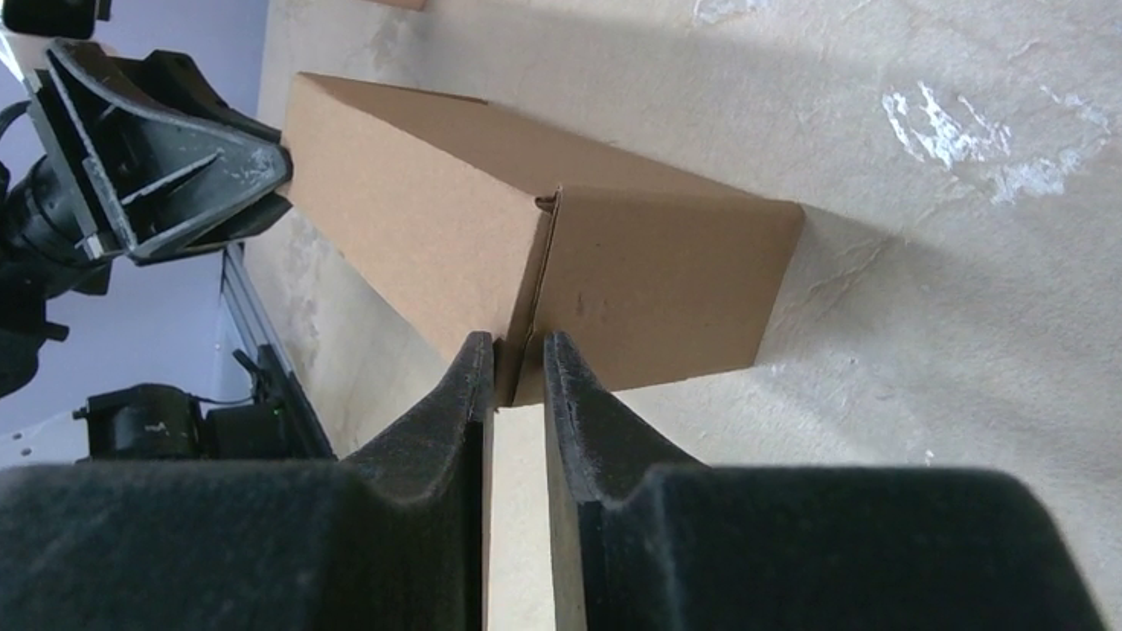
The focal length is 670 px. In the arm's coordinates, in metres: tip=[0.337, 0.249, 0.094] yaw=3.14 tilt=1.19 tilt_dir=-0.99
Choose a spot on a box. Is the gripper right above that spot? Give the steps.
Box: at (519, 230)
Spot straight below the gripper: (636, 333)
Offset right in the image ≈ 0.007 m, ignoring height (the point only appears left of the landing spot because of the viewpoint)
Offset up in the image ≈ 0.024 m
Image right, in the arm's axes = (cos(yaw), sin(yaw)) = (cos(3.14), sin(3.14)) = (-1.000, 0.002)
Image up, in the arm's axes = (-sin(yaw), cos(yaw)) = (-0.002, -1.000)
Move = offset right × image right + offset up × image up = 0.007 × (-1.000, 0.002) + 0.024 × (-0.002, -1.000) = (-0.007, -0.024) m
Target = tip + move = (0.337, 0.249) + (-0.007, -0.024) = (0.330, 0.225) m
Distance to move = √((-0.007)² + (-0.024)²) = 0.025 m
Lined up (within 0.02 m)? 0.025 ≥ 0.02, so no
